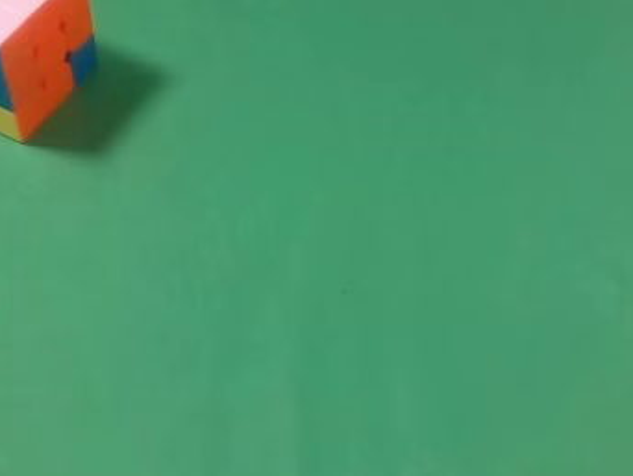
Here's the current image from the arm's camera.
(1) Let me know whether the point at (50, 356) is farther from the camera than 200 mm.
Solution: Yes.
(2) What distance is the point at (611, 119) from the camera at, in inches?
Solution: 19 in.
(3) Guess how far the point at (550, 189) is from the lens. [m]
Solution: 0.45 m.
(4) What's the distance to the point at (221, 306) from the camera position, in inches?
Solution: 16 in.
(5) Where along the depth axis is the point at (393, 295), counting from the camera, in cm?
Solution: 42 cm.
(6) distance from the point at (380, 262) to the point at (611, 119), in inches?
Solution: 5 in.
